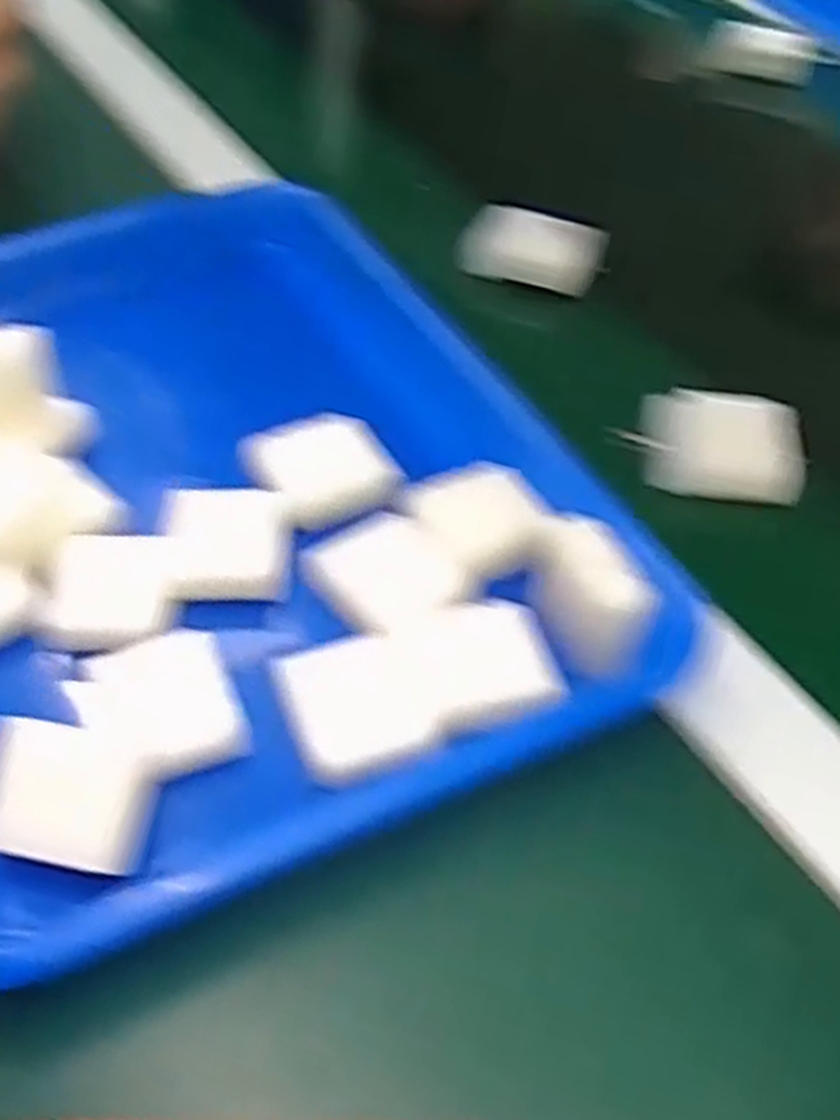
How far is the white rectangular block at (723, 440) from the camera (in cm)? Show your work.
Endpoints: (639, 440), (805, 457)
True span ≈ 6.5 cm
Apparent span = √((805 - 639)² + (457 - 440)²) = 167 px
Focal length ≈ 1150 px
Depth = focal length × true span / apparent span = 1150 × 6.5 / 167 = 44.8 cm
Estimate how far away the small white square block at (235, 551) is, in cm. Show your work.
Endpoints: (162, 531), (293, 531)
True span ≈ 4.6 cm
Apparent span = 293 - 162 = 131 px
Depth = focal length × true span / apparent span = 1150 × 4.6 / 131 = 40.4 cm
